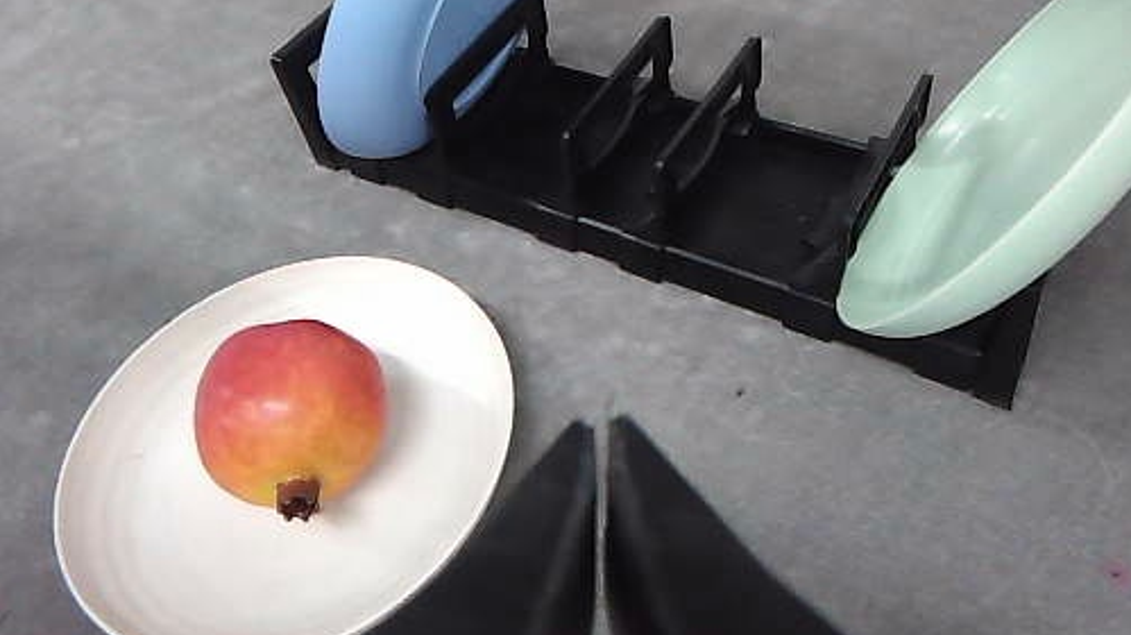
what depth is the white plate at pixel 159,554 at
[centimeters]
43.4 cm.

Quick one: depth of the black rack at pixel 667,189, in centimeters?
48.0 cm.

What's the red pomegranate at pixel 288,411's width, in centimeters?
8.0 cm.

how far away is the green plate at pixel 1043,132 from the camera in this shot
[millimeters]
458 mm.

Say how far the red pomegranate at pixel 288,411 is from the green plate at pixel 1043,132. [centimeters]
34.5 cm.

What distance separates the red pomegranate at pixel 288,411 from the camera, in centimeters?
40.8 cm.

